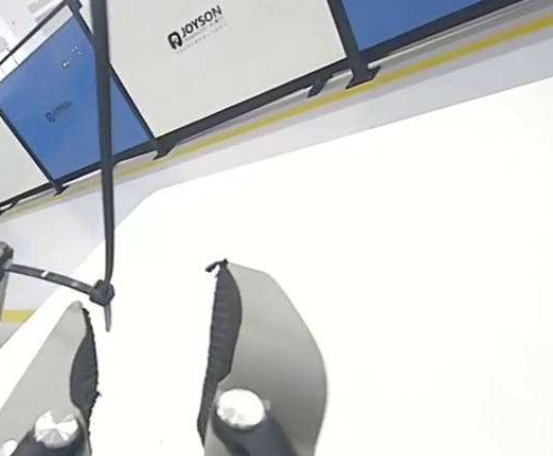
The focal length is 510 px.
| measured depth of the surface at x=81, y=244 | 255 centimetres |
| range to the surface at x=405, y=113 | 208 centimetres |
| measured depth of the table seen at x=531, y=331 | 26 centimetres |
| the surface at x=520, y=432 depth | 22 centimetres |
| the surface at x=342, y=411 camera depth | 26 centimetres |
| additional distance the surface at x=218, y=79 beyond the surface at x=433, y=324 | 261 centimetres |
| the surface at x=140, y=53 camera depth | 296 centimetres |
